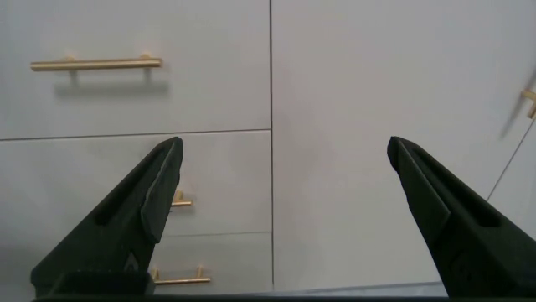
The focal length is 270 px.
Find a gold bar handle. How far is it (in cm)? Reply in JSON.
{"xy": [68, 64], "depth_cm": 29.6}
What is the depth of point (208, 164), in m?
0.414
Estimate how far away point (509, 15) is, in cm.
31.7
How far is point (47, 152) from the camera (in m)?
0.383
